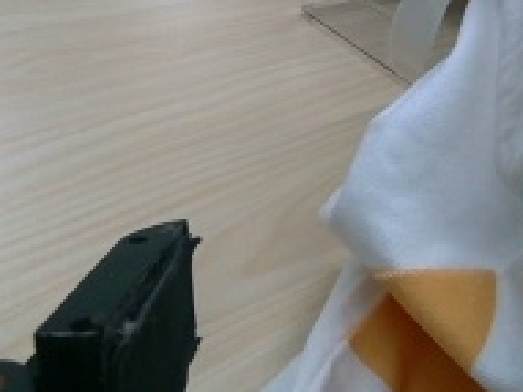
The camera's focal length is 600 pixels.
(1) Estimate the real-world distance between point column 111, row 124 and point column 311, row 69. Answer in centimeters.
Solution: I'd say 13.6 cm.
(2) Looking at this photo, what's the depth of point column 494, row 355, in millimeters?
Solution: Depth: 152 mm.
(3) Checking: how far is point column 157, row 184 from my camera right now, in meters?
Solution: I'd say 0.291 m.
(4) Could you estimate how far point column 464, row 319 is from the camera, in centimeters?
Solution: I'd say 15.8 cm.
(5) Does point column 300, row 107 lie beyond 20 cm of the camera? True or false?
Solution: true
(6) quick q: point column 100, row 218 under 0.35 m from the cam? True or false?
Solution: true
